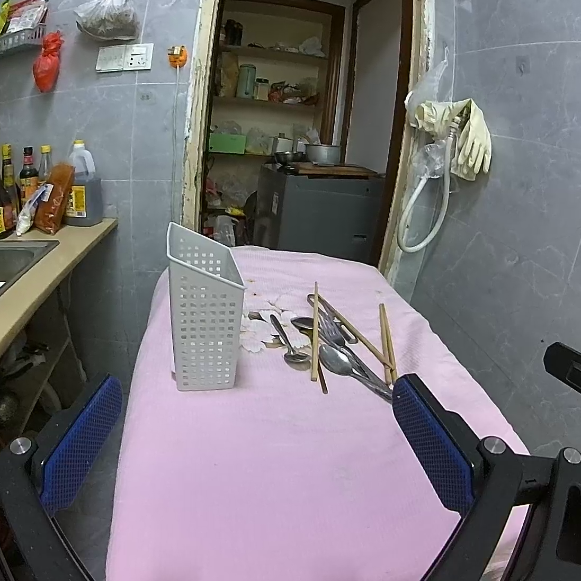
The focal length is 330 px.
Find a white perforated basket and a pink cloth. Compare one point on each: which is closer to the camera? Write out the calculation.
White perforated basket: at (205, 280), depth ~ 30.5 cm
Pink cloth: at (269, 489), depth ~ 25.6 cm
Depths: 25.6 < 30.5
Closer: pink cloth
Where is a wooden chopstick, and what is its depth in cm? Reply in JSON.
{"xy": [316, 297], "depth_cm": 58.3}
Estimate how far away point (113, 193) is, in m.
0.909
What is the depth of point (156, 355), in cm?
41.2
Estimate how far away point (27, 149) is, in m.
0.758
